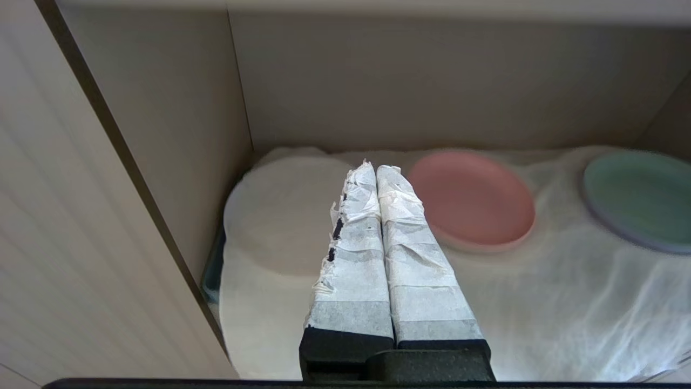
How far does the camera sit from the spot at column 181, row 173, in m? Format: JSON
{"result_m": 0.411}

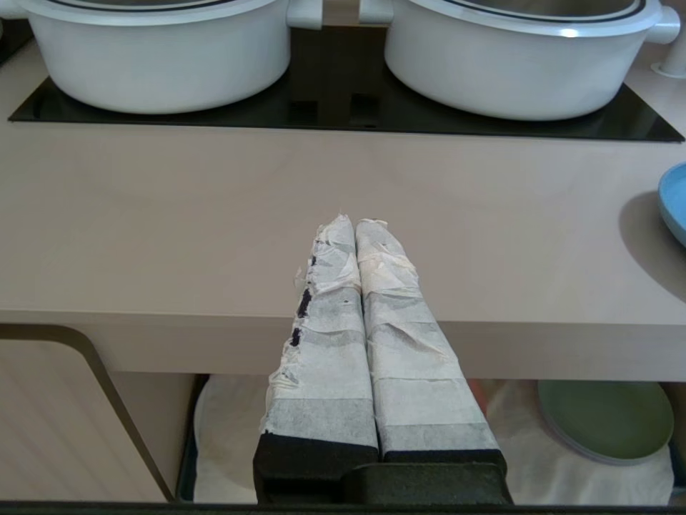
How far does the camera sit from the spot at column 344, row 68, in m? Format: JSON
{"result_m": 0.672}

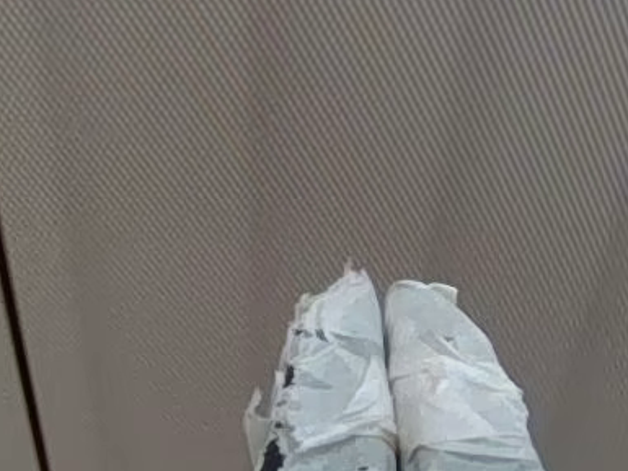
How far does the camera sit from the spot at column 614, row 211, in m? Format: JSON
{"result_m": 0.272}

